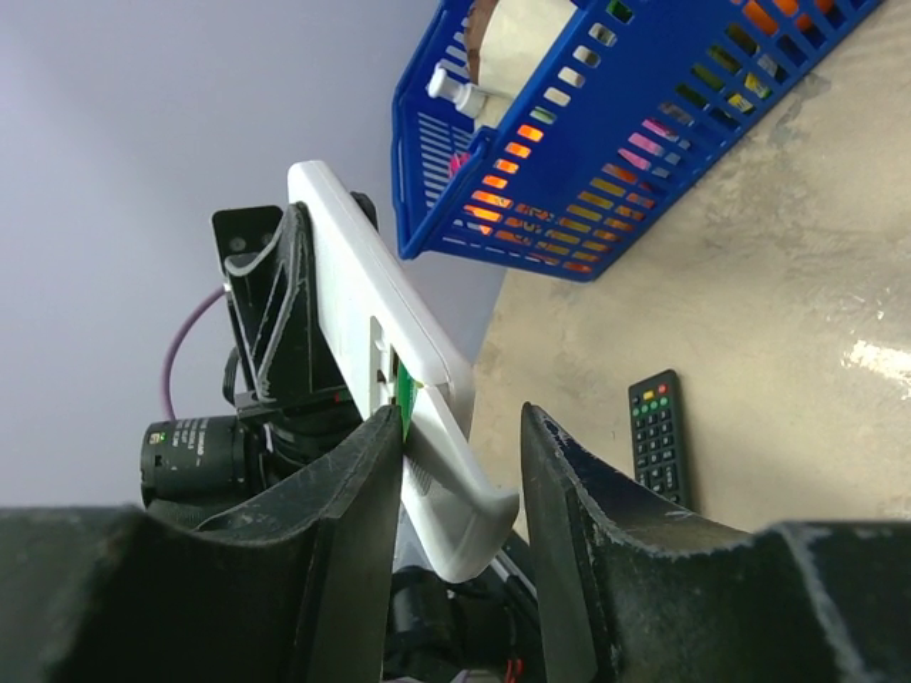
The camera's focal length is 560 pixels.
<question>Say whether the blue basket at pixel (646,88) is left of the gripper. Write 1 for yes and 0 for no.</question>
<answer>0</answer>
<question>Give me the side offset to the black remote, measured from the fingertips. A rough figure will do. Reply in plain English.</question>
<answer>I need to move sideways to line up with the black remote, and the move is 15 centimetres to the right.</answer>
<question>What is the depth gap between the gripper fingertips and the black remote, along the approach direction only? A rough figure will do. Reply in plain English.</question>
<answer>Measured along the approach axis, the fingertips are short of the black remote by 17 centimetres.</answer>
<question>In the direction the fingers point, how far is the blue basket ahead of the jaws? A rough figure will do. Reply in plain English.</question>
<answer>The gripper's remaining advance to be level with the blue basket is 32 centimetres.</answer>
